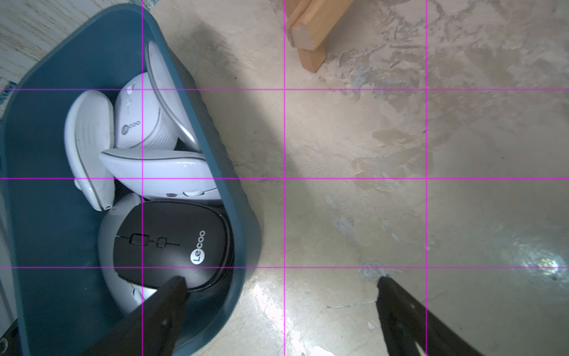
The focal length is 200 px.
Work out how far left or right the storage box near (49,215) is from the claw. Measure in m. 0.198 left
